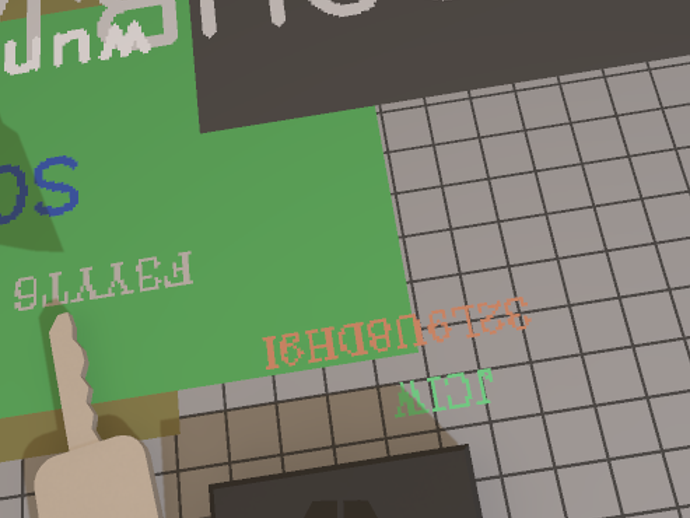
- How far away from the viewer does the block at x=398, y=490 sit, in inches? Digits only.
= 5.6
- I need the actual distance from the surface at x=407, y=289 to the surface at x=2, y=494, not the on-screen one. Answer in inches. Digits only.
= 3.5
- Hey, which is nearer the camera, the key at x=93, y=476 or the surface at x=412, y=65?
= key at x=93, y=476
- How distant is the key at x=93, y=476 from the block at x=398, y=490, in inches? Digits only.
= 2.3
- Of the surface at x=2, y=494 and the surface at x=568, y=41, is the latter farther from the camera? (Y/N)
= Y
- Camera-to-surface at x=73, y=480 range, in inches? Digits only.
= 6.1
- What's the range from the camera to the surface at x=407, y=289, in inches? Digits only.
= 6.5
